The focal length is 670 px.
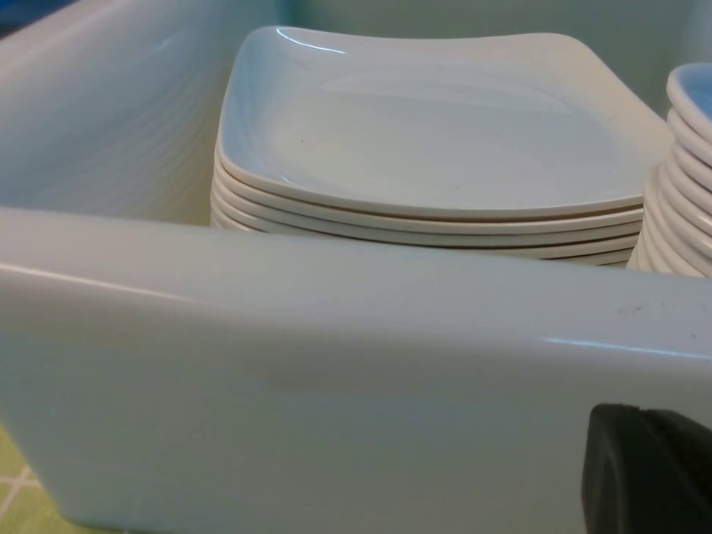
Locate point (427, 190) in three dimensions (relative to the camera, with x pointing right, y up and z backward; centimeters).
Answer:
(3.4, 3.7, -31.9)

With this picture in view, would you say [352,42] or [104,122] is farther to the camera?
[352,42]

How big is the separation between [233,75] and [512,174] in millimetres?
165

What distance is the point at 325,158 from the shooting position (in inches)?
13.38

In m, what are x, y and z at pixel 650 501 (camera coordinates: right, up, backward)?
(0.036, -0.029, -0.081)

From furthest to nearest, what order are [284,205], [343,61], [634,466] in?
1. [343,61]
2. [284,205]
3. [634,466]

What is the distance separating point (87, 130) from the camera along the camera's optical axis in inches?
11.11

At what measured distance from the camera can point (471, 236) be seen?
0.283 meters

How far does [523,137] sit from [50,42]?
0.768ft

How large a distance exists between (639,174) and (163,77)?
0.795 feet

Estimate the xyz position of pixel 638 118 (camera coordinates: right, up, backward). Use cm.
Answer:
(15.6, 8.2, -36.5)

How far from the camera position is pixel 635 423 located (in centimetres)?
10.3

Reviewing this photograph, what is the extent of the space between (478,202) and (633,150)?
99 millimetres

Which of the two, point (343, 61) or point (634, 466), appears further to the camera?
point (343, 61)

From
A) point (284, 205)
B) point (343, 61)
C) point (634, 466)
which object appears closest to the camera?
point (634, 466)

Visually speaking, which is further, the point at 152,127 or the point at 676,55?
the point at 676,55

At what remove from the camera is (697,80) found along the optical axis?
240 millimetres

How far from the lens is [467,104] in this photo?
1.335ft

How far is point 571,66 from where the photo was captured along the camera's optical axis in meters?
0.429

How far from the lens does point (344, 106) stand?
15.65 inches

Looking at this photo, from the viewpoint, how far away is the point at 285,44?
1.457 feet

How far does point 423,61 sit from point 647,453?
0.384 m
